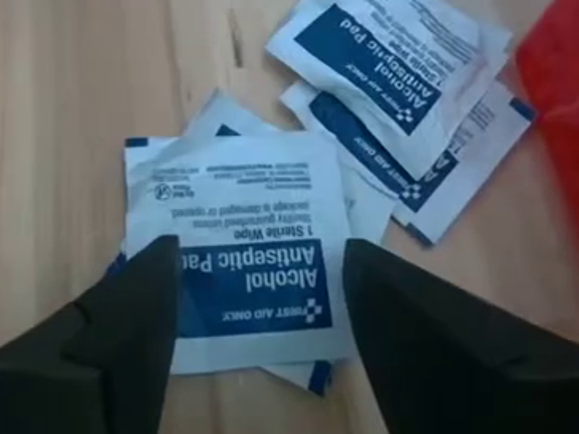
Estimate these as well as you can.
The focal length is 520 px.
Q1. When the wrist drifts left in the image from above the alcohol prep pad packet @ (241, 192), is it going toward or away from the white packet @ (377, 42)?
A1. Away from

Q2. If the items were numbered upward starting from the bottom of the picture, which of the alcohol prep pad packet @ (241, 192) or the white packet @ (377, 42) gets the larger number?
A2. The white packet

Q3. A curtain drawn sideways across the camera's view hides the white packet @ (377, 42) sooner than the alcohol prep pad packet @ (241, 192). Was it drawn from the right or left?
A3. Right

